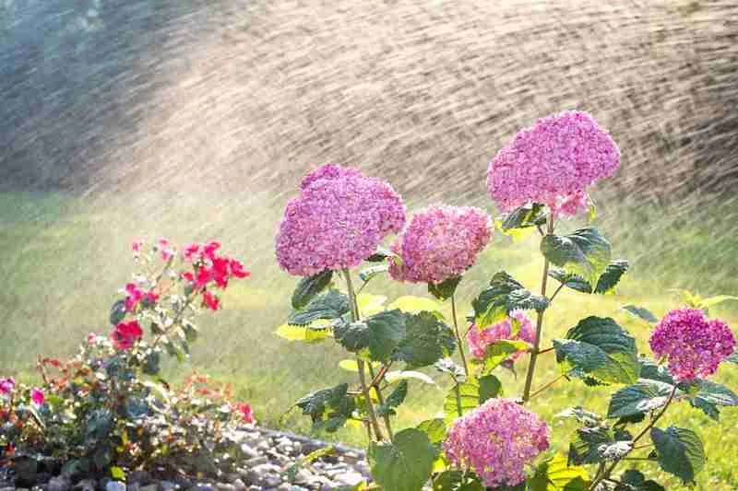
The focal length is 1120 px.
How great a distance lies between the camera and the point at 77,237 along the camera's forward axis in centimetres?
1016

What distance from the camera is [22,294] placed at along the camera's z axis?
833 centimetres

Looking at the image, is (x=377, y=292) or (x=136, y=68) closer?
(x=377, y=292)

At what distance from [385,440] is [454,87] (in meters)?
9.60

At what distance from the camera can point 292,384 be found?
18.5ft

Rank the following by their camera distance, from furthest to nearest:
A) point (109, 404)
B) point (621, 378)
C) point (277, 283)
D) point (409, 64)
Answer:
point (409, 64)
point (277, 283)
point (109, 404)
point (621, 378)

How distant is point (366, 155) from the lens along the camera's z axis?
38.3ft

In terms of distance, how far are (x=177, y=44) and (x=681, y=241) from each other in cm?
950

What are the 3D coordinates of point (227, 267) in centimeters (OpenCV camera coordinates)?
(-50, 8, 396)

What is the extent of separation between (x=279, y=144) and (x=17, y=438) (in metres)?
9.13

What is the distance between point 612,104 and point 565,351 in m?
7.46

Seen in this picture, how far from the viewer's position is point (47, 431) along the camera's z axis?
150 inches

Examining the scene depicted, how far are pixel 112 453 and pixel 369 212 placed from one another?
7.05 feet

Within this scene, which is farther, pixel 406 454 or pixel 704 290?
pixel 704 290

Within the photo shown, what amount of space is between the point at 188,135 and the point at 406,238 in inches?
413

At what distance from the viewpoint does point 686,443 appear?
232 cm

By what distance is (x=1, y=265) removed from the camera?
9297 millimetres

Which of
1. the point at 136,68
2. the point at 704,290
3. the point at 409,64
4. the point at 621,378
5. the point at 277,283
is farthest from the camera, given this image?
the point at 136,68

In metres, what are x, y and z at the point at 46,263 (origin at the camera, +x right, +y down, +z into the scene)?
(-2.68, 0.15, 9.27)

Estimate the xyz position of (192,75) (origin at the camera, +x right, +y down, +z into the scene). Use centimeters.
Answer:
(-227, -219, 1436)

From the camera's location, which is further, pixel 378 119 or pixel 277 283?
pixel 378 119

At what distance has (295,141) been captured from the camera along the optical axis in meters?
12.4

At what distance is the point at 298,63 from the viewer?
12.6 metres
